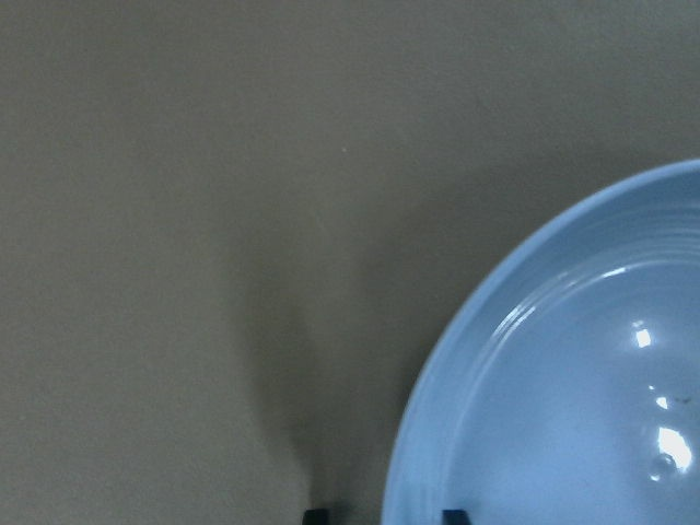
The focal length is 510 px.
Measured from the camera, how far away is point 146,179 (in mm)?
145

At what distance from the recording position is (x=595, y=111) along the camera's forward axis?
16.2 cm

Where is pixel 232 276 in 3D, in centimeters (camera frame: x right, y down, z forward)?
(-3.5, 0.3, 15.2)

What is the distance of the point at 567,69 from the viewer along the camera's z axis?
0.522 ft

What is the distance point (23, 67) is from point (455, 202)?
12.8 centimetres

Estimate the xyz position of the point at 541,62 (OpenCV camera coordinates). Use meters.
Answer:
(0.059, -0.063, 0.158)

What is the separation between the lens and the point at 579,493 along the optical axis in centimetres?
15.6

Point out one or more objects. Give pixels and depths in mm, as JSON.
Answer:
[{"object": "plate", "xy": [569, 416], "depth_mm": 156}]

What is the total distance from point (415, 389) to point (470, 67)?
0.10 metres

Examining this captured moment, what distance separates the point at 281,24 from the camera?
146 millimetres

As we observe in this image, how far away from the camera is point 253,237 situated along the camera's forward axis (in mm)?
151

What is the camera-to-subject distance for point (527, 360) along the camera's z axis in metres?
0.15

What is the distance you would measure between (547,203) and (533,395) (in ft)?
0.20

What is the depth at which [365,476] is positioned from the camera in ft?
0.53

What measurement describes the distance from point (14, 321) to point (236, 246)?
0.07 metres
